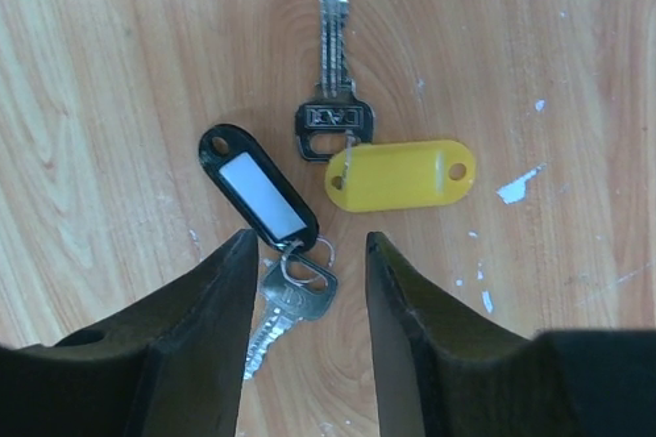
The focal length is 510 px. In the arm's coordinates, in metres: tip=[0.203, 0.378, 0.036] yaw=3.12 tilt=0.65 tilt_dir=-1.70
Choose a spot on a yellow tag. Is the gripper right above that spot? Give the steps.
Yellow tag: pixel (401, 174)
Going straight down, the gripper lands at: (307, 229)
Offset right in the image ≈ 0.030 m
Offset up in the image ≈ 0.018 m
Image right, in the arm's axes = (cos(yaw), sin(yaw)) = (cos(3.12), sin(3.12)) = (-1.000, 0.022)
Image up, in the arm's axes = (-sin(yaw), cos(yaw)) = (-0.022, -1.000)
Move = offset right · image right + offset up · image up = 0.030 · (-1.000, 0.022) + 0.018 · (-0.022, -1.000) = (-0.030, -0.017) m
Goal = tip + move = (0.203, 0.378) + (-0.030, -0.017) = (0.173, 0.361) m
Length of the move = √((-0.030)² + (-0.017)²) = 0.034 m
Lined up (within 0.02 m)? 0.034 ≥ 0.02, so no
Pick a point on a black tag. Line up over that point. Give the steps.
Black tag: pixel (256, 184)
Going straight down, the gripper lands at: (307, 229)
Offset right in the image ≈ -0.016 m
Offset up in the image ≈ 0.015 m
Image right, in the arm's axes = (cos(yaw), sin(yaw)) = (cos(3.12), sin(3.12)) = (-1.000, 0.022)
Image up, in the arm's axes = (-sin(yaw), cos(yaw)) = (-0.022, -1.000)
Move = offset right · image right + offset up · image up = -0.016 · (-1.000, 0.022) + 0.015 · (-0.022, -1.000) = (0.016, -0.015) m
Goal = tip + move = (0.203, 0.378) + (0.016, -0.015) = (0.219, 0.363) m
Length of the move = √(0.016² + (-0.015)²) = 0.022 m
Lined up to begin with (within 0.02 m)? 0.022 ≥ 0.02, so no
